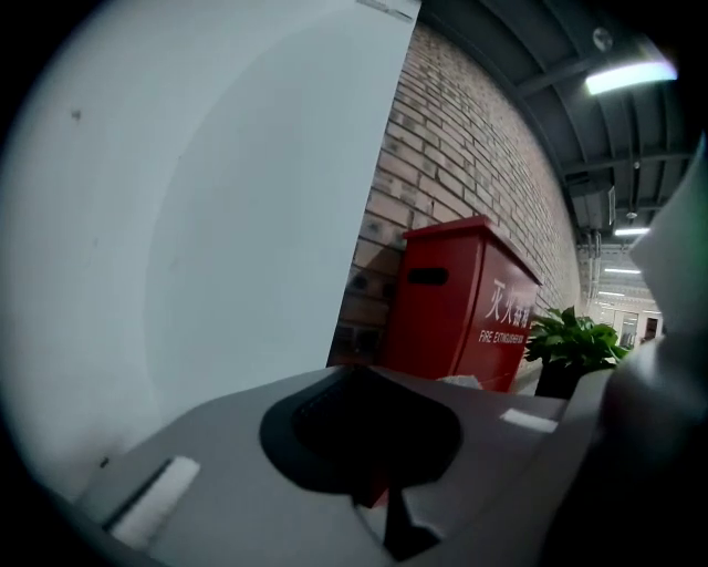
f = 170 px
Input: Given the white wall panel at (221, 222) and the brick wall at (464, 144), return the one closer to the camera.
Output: the white wall panel
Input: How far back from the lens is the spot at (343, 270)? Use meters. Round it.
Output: 0.15 m
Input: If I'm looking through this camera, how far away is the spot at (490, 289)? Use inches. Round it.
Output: 8 in
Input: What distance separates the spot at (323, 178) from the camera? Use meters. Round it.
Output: 0.13 m
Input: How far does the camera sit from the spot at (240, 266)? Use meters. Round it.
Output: 0.11 m
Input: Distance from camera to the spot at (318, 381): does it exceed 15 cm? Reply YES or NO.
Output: NO
